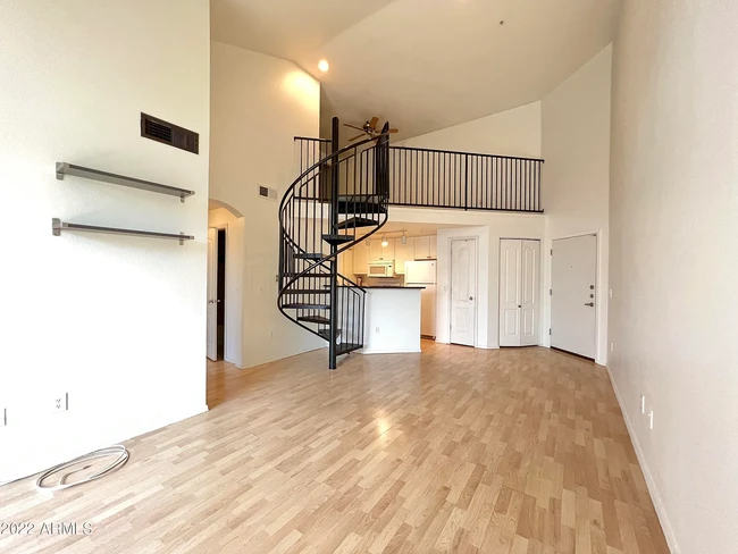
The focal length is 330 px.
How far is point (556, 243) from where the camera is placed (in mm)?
5965

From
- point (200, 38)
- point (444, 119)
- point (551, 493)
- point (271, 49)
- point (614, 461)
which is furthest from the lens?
point (444, 119)

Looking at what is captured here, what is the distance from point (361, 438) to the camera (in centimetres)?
267

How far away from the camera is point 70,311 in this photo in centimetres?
232

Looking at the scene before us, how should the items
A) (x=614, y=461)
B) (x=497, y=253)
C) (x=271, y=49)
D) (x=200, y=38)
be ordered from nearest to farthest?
1. (x=614, y=461)
2. (x=200, y=38)
3. (x=271, y=49)
4. (x=497, y=253)

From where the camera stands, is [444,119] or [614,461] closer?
[614,461]

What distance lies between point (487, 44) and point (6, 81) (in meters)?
5.61

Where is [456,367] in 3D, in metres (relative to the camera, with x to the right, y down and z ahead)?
(1.29, 1.32, 4.86)

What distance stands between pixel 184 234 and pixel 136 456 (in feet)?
5.81

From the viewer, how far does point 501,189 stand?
685 cm

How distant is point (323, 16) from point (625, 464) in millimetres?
5784

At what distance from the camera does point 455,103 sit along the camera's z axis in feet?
22.5

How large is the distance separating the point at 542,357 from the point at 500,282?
4.78 feet

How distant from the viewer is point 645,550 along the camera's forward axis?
63.4 inches

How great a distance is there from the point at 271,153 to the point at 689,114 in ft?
15.8

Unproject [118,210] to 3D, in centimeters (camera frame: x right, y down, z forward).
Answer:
(-193, -51, 257)

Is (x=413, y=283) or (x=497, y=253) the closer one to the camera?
(x=497, y=253)

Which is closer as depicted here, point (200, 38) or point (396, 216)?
point (200, 38)

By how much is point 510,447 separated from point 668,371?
1.21 m

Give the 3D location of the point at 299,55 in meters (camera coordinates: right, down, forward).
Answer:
(-1.11, -3.52, 5.27)

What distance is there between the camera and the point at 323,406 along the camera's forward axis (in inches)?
131

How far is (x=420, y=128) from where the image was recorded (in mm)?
8039

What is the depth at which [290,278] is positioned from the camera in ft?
15.4
